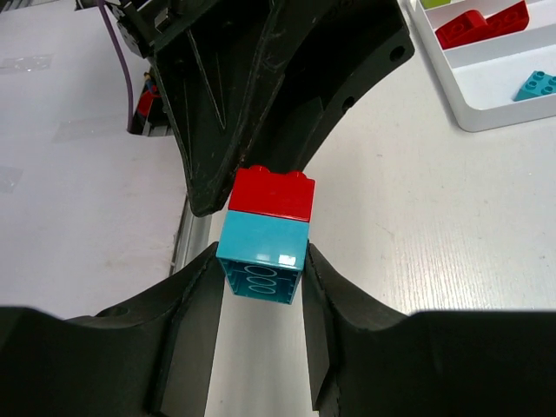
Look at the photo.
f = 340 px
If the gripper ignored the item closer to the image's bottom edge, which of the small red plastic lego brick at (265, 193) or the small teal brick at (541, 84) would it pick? the small teal brick
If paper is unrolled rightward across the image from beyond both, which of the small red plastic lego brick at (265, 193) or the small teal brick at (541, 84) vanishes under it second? the small teal brick
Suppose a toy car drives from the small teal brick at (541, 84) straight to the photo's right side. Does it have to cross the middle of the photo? no
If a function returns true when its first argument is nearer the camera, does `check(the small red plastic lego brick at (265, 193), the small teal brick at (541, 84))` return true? yes
